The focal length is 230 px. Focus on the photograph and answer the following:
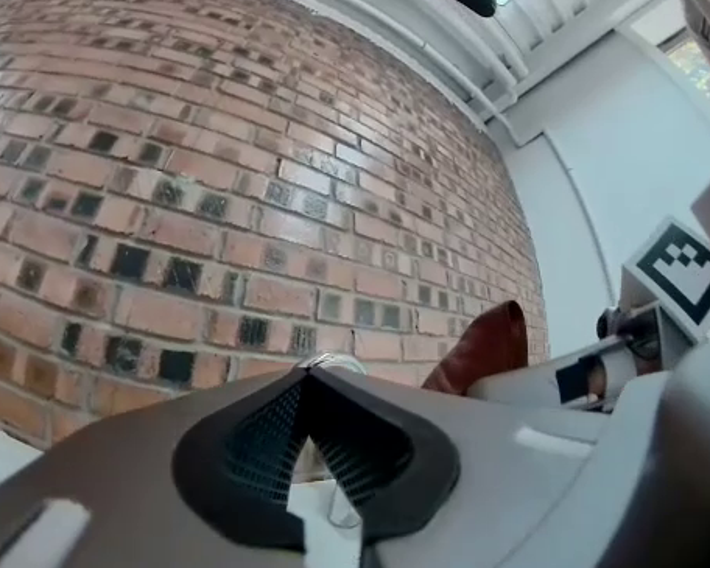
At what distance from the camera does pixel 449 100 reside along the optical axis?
1.17 m

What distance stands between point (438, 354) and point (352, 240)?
0.34m

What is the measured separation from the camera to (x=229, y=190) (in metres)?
0.33

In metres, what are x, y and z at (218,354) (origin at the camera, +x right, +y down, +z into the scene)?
(-0.181, 0.101, 0.281)

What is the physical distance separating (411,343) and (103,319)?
21.27 inches

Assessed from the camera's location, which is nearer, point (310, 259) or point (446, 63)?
point (310, 259)

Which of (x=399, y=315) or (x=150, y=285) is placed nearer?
(x=150, y=285)

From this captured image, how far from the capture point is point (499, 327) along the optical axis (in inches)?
6.67

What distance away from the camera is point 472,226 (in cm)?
80.8

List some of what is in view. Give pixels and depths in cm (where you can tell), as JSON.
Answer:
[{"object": "cloth", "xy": [483, 352], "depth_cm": 16.8}, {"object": "faucet", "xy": [332, 368]}]

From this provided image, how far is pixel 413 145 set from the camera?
2.304 ft

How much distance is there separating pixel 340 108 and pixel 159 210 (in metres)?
0.53

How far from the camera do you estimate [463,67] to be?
1.29m

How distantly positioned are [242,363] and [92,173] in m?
0.38

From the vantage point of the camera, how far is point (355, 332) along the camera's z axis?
425 millimetres

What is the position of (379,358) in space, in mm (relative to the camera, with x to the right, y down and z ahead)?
(48, 141, 447)

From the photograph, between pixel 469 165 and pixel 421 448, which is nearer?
pixel 421 448

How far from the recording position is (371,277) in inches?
18.55
